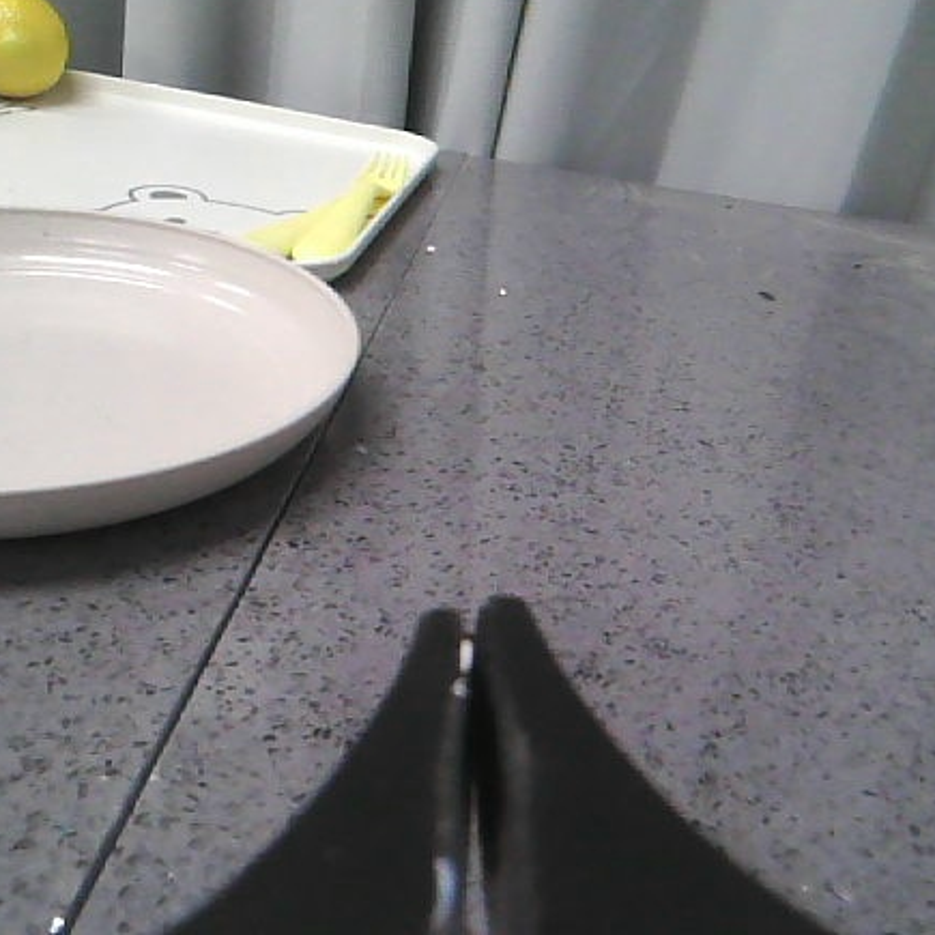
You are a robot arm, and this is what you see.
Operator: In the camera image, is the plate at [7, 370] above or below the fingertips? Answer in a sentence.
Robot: In the camera image, the plate at [7, 370] is above the fingertips.
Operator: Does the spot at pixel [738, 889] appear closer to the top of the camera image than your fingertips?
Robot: No.
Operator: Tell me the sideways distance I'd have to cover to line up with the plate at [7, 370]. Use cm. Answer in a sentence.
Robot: The lateral offset of the plate at [7, 370] from the gripper fingertips is 14.2 cm to the left.
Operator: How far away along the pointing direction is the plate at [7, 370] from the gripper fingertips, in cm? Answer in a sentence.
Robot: Counting only the direction the gripper points, the plate at [7, 370] is ahead of the jaw tips by 21.0 cm.
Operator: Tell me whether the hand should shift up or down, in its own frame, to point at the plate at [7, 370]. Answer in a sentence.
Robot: To aim directly at the plate at [7, 370], the end effector must shift, in its own frame, down.
